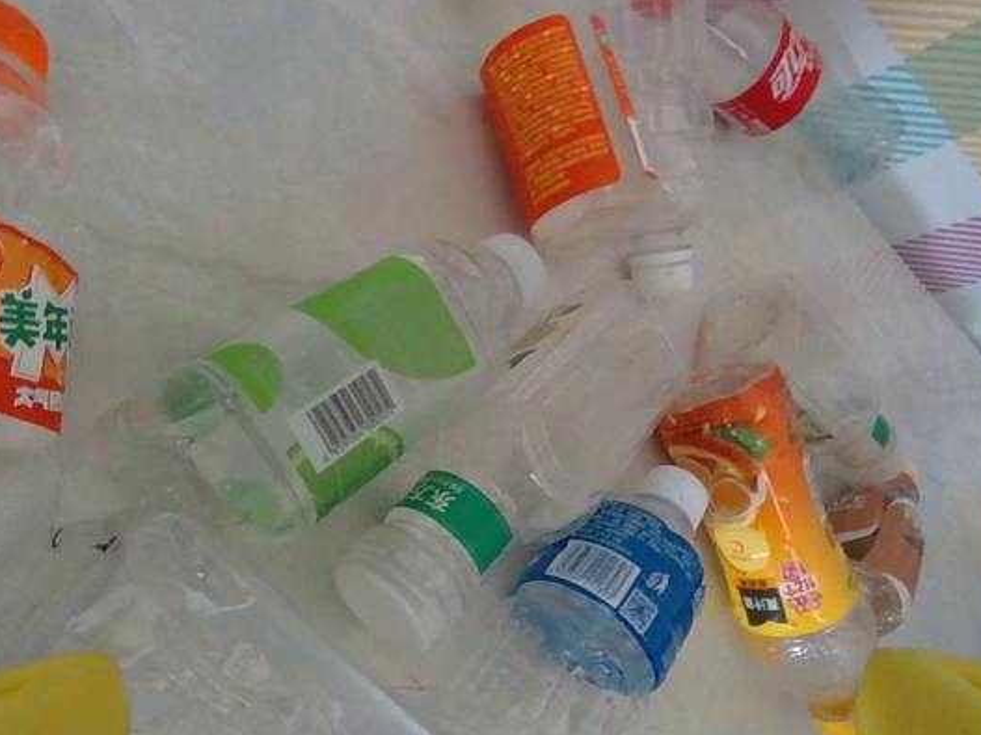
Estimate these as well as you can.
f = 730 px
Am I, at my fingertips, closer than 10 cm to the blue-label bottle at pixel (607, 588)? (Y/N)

N.

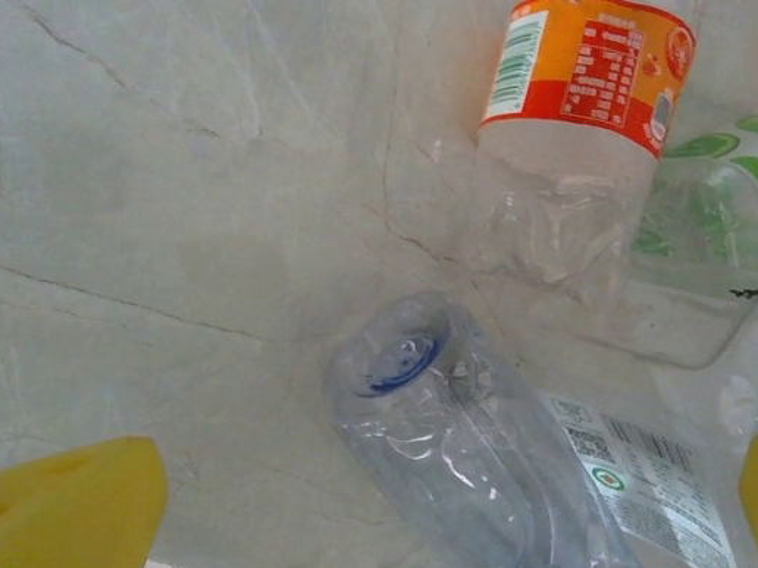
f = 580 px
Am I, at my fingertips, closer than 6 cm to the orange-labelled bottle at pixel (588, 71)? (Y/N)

N.

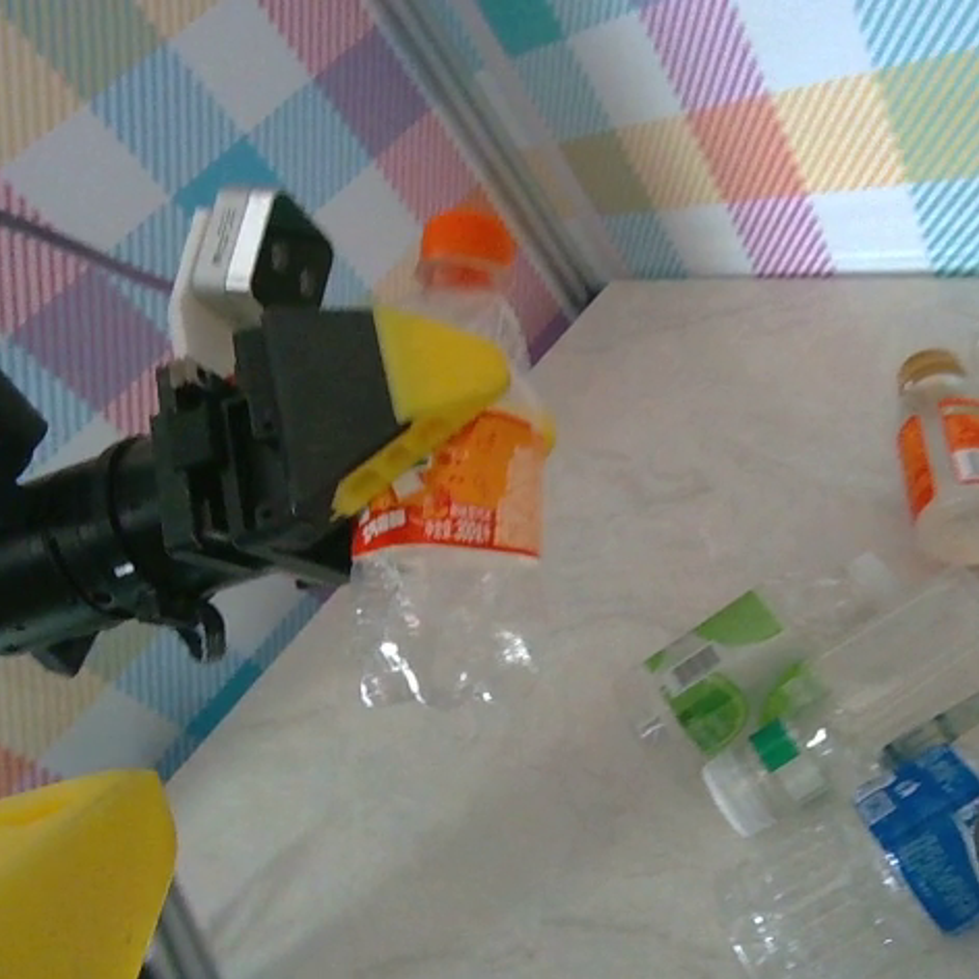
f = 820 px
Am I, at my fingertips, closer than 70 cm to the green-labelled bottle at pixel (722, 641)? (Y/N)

Y.

